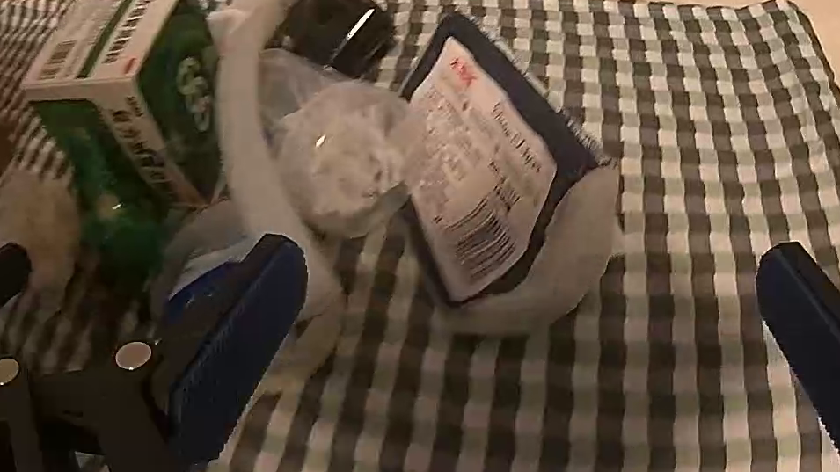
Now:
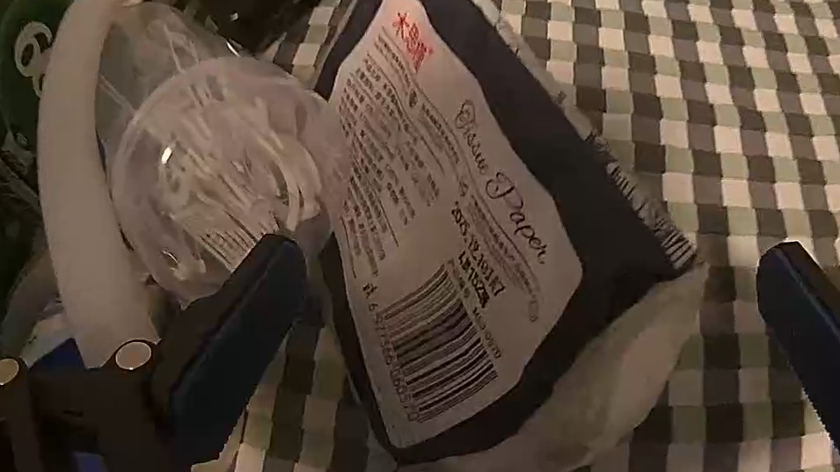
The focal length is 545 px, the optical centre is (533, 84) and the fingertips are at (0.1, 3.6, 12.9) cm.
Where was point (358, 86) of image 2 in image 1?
[428, 103]
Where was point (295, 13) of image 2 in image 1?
[370, 61]
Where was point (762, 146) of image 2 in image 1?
[692, 141]
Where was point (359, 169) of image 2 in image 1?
[429, 153]
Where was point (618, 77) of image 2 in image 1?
[594, 100]
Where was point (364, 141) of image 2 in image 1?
[432, 136]
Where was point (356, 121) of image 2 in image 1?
[426, 124]
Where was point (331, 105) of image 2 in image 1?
[409, 116]
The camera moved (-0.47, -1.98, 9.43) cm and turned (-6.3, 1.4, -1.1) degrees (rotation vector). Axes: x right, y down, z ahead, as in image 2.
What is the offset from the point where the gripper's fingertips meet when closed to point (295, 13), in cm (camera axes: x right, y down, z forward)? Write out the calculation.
Match in image 1: (370, 61)
Lens distortion: too large to triangulate
Estimated depth ≈ 19.6 cm
Right of the camera ≈ -9.3 cm
Down from the camera ≈ -2.8 cm
From the fingertips = (right, down, depth) - fingertips = (-9.3, -2.8, 19.6) - (0.1, 3.6, 12.9) = (-9.4, -6.4, 6.7) cm
Between the fingers? no
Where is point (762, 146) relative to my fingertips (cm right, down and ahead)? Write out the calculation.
Match in image 1: (692, 141)
Lens distortion: too large to triangulate
Estimated depth ≈ 17.0 cm
Right of the camera ≈ 7.6 cm
Down from the camera ≈ 2.1 cm
From the fingertips = (right, down, depth) - fingertips = (7.6, 2.1, 17.0) - (0.1, 3.6, 12.9) = (7.5, -1.5, 4.1) cm
Between the fingers? no
